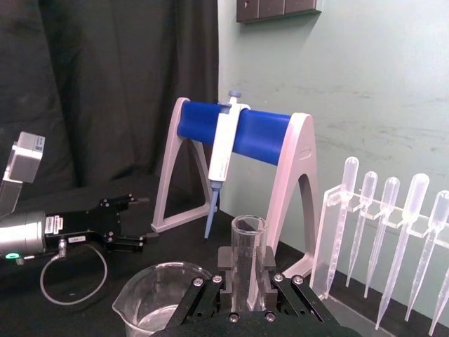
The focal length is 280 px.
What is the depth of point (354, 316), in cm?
38.0
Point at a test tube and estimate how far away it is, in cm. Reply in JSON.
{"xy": [248, 240], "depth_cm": 13.9}
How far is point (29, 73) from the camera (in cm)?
63.4
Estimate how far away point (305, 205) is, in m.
0.427
